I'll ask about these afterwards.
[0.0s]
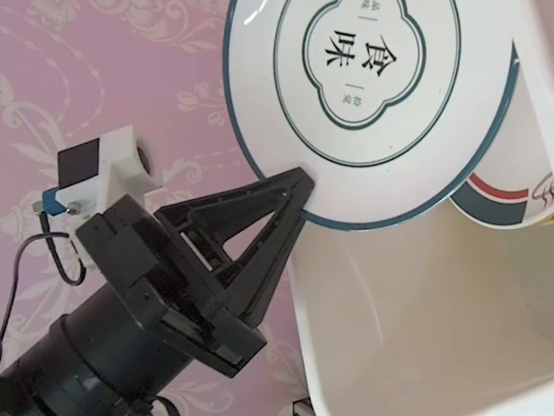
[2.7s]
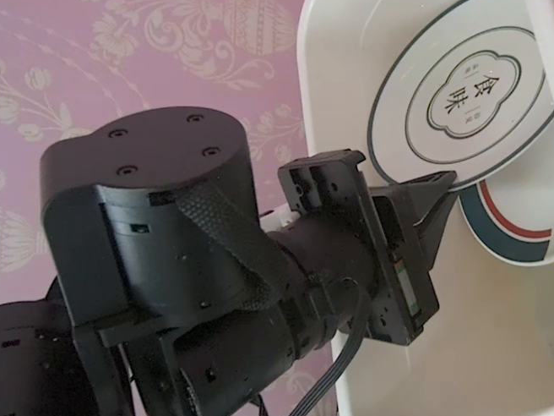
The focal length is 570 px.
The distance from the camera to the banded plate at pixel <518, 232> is 392 mm.
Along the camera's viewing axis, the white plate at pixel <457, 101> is 404 mm out.
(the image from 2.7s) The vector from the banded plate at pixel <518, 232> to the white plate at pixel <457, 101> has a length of 103 mm.
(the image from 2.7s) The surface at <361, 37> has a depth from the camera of 460 mm.
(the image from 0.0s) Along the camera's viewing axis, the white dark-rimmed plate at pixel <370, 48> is 307 mm out.
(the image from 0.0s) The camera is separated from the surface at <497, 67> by 254 mm.
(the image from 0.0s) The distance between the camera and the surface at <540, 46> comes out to 182 mm.
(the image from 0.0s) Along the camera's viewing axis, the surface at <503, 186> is 370 mm out.
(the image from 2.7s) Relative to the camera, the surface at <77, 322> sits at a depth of 223 mm.
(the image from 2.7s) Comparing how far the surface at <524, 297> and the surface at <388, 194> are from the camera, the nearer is the surface at <388, 194>.
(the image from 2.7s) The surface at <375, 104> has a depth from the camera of 451 mm.
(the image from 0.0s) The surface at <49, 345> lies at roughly 307 mm from the camera.
